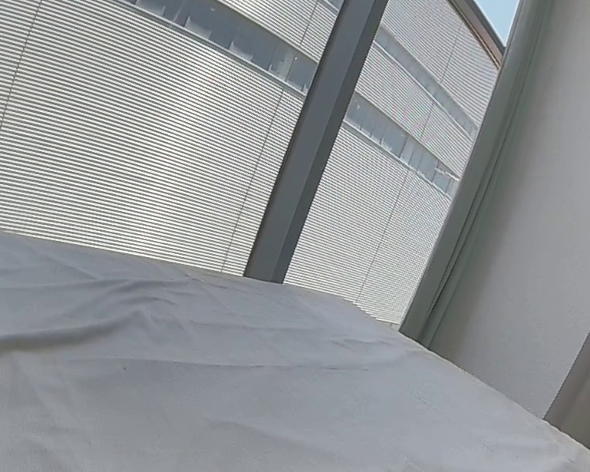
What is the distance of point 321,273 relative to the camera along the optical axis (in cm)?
169.6

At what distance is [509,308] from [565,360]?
385 millimetres

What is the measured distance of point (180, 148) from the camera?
1.281m

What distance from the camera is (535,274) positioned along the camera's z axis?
72.83 inches

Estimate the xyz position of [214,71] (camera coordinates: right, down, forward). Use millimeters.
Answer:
(-254, -546, 1298)

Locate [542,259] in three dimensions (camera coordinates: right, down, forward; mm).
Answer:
(1243, 62, 1846)

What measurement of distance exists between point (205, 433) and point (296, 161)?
127.9 cm

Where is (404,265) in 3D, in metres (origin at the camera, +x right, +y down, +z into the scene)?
(0.562, 0.139, 2.024)

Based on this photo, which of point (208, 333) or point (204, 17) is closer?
point (208, 333)

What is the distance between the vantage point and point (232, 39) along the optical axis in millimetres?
1313

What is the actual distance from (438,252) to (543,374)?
0.811 meters

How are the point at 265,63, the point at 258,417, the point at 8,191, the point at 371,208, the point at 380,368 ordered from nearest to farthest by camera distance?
the point at 258,417
the point at 380,368
the point at 8,191
the point at 265,63
the point at 371,208

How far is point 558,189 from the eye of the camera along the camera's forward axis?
74.14 inches

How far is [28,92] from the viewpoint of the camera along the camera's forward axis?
93.9 centimetres

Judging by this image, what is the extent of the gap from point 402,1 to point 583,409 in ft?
7.744

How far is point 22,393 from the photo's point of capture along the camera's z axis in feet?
1.025

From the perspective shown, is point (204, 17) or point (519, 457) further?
point (204, 17)

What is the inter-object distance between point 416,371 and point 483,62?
1.917 meters

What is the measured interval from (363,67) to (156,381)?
58.96 inches

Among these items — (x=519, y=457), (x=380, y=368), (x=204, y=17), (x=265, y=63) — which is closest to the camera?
(x=519, y=457)

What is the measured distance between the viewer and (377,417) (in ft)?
1.884

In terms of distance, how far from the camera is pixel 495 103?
2056 mm
